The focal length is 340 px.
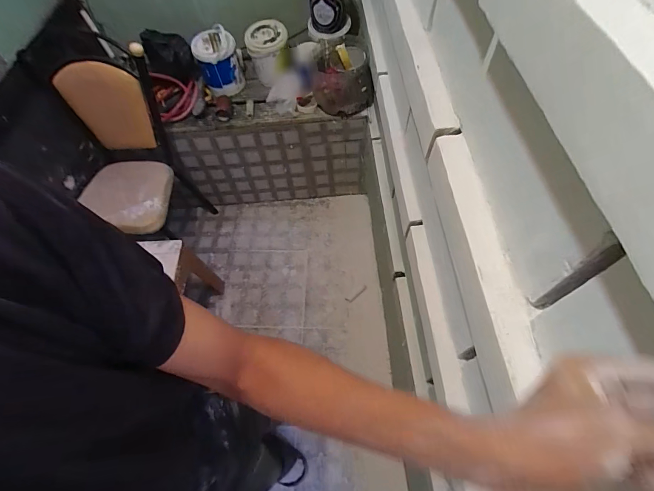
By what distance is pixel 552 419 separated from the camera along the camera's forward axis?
0.672ft

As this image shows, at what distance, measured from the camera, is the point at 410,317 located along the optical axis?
0.96 metres

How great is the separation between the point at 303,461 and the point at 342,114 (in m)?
1.38

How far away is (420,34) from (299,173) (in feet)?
3.39

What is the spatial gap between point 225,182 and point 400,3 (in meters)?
1.13

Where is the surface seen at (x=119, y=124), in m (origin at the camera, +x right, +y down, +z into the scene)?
(-0.775, -0.450, 1.253)

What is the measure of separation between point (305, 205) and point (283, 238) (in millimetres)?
237

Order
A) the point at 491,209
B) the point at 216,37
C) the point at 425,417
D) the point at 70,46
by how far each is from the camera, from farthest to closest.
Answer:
the point at 216,37 > the point at 70,46 > the point at 491,209 > the point at 425,417

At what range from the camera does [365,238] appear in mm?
1732

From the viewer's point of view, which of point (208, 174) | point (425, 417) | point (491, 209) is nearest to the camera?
point (425, 417)

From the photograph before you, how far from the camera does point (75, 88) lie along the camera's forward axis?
1153 mm

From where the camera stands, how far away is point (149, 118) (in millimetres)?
1282

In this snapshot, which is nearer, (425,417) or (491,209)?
(425,417)

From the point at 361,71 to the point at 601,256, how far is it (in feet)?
3.92

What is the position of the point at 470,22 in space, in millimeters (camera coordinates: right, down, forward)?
(241, -375, 564)

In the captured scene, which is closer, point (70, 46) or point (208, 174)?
point (70, 46)

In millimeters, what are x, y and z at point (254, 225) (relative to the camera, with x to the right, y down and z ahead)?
(-381, -107, 1773)

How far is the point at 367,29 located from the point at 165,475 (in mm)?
1407

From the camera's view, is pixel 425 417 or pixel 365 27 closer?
pixel 425 417

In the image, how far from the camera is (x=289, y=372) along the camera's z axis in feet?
1.06

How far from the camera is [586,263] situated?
1.038 ft

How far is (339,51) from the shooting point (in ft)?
4.25

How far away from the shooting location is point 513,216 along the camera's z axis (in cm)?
45.2
